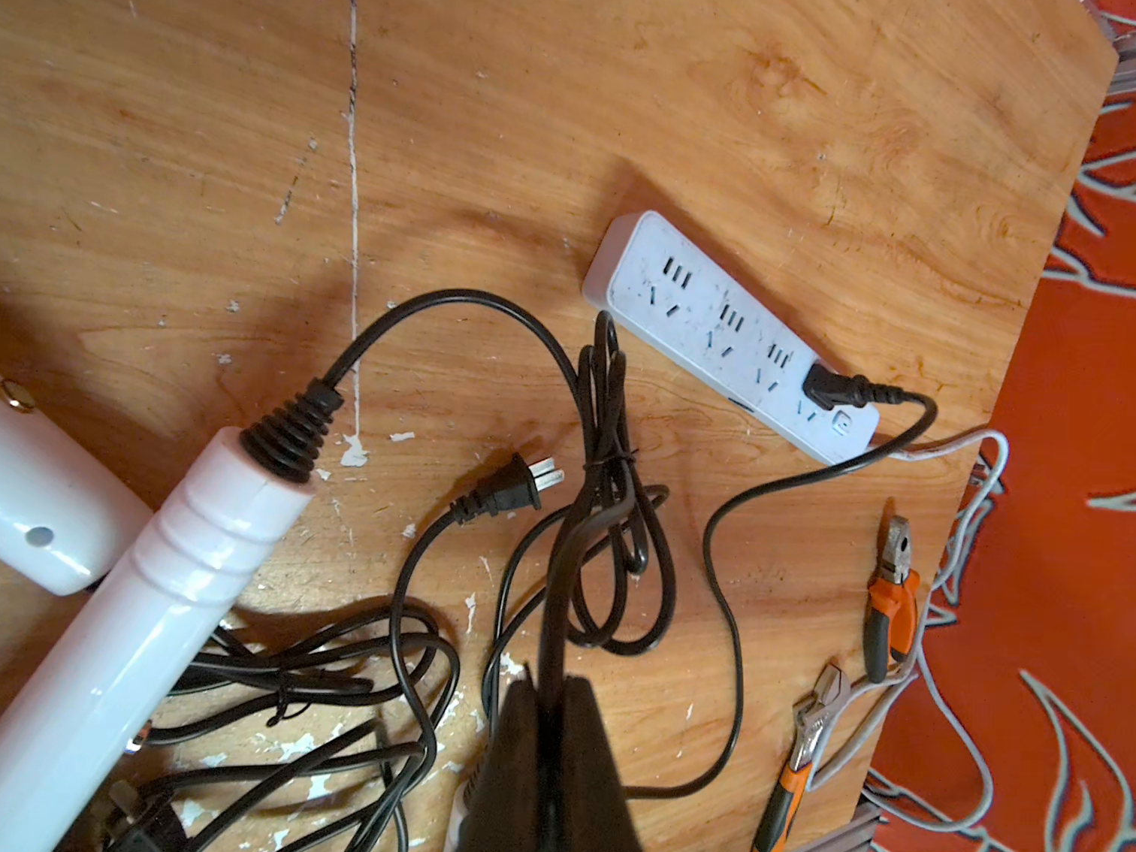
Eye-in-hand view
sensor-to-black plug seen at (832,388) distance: 28.1 centimetres.
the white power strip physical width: 4.9 centimetres.
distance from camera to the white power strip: 22.8 centimetres.
